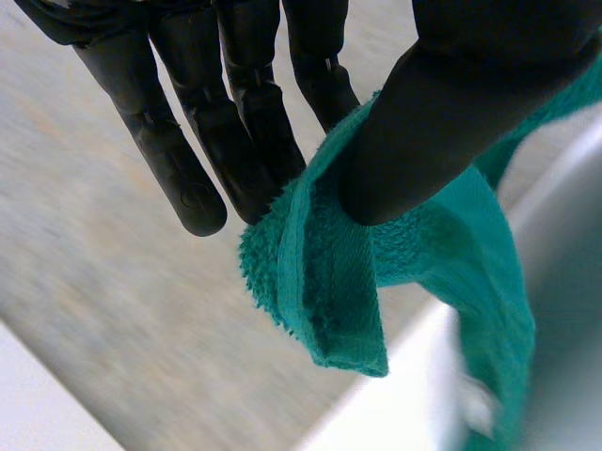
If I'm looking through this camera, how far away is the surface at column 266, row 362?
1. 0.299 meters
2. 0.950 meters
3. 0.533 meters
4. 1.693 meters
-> 3
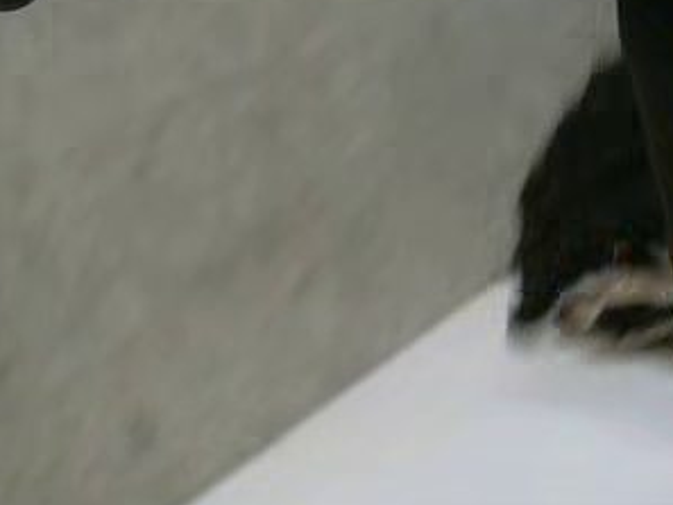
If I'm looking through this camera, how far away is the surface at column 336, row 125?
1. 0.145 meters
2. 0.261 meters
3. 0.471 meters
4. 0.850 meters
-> 4
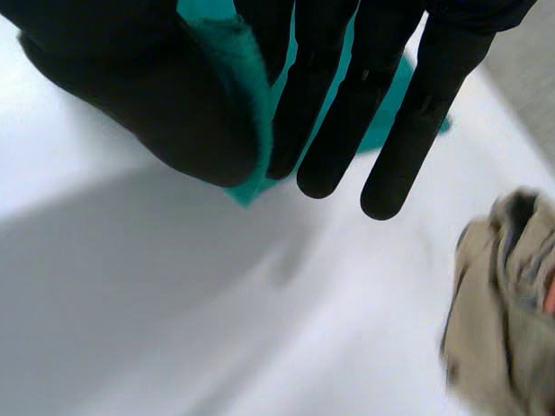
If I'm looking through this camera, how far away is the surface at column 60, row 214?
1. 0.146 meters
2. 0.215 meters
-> 1
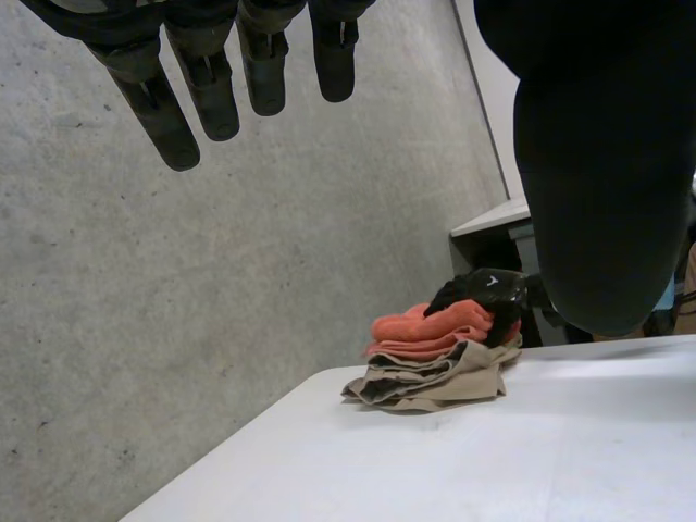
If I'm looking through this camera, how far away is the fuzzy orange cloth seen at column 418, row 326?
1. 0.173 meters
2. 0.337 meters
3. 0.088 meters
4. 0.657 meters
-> 4
